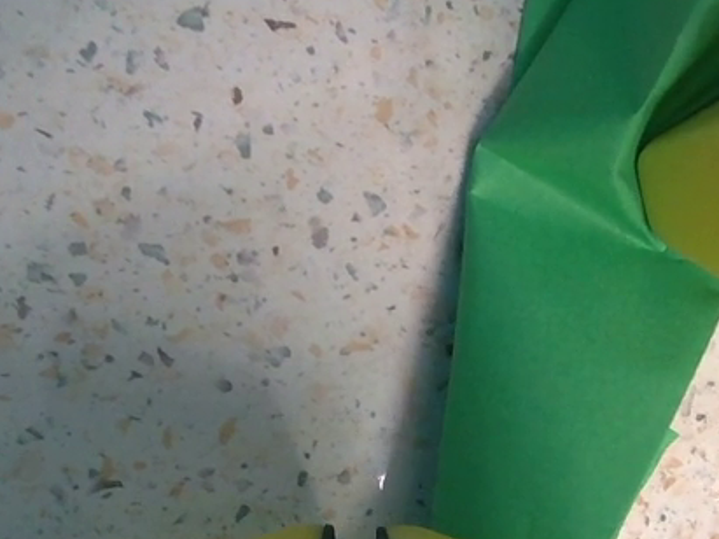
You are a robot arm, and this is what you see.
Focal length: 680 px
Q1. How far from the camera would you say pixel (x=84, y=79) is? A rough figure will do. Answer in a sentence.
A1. That's 91 millimetres.

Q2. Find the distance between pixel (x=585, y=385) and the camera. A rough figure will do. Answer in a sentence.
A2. Pixel (x=585, y=385) sits about 109 millimetres away.

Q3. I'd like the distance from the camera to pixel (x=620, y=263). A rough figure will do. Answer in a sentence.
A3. It's roughly 110 millimetres from the lens.

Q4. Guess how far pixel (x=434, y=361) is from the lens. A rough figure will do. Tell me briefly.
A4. Somewhere near 105 millimetres.

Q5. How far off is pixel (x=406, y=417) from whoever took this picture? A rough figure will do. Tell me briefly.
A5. Estimated at 104 millimetres.

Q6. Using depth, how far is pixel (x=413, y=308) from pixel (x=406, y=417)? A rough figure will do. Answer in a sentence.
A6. That's roughly 17 millimetres.

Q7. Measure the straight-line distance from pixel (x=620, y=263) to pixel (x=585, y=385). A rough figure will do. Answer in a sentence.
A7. They're about 20 millimetres apart.

